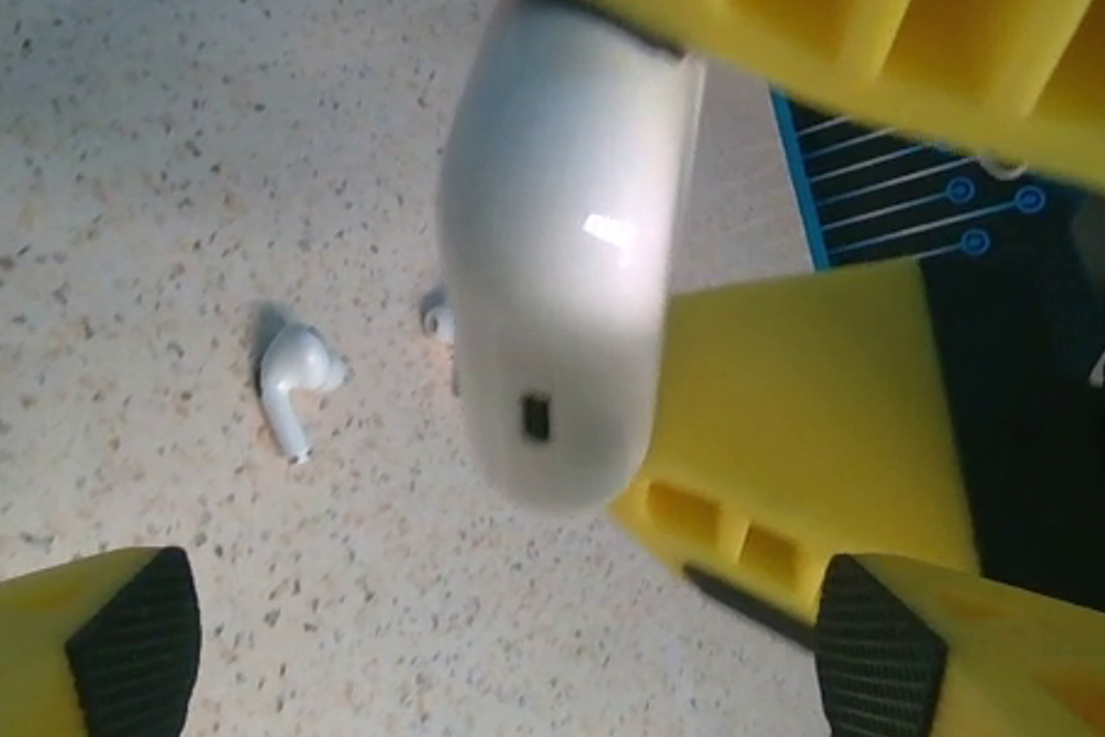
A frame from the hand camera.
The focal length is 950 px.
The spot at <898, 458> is 15.0 cm above the table.
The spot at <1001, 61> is 17.7 cm above the table.
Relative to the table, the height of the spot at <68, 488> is 0.0 cm.
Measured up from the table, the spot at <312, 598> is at 0.0 cm.
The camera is 18.2 cm above the table.
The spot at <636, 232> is 14.8 cm above the table.
